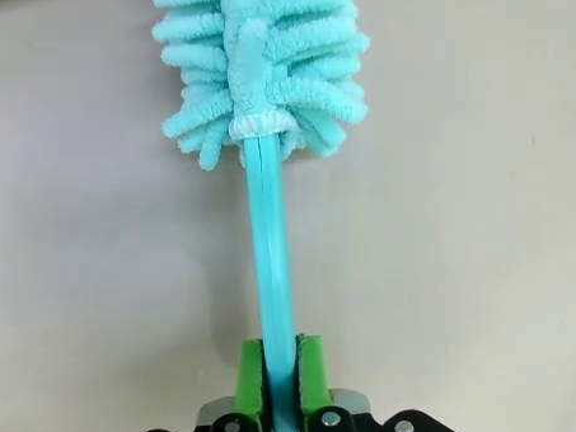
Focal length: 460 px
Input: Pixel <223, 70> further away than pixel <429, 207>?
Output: no
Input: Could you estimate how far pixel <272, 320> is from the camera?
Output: 5.1 in
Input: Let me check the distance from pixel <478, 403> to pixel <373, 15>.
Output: 8.8 in
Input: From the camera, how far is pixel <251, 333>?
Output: 8.3 in
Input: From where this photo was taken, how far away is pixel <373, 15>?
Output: 8.6 in
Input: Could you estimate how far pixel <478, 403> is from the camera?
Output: 9.5 in
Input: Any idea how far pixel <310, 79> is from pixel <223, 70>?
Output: 1.0 in
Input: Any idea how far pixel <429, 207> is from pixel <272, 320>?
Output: 5.1 in
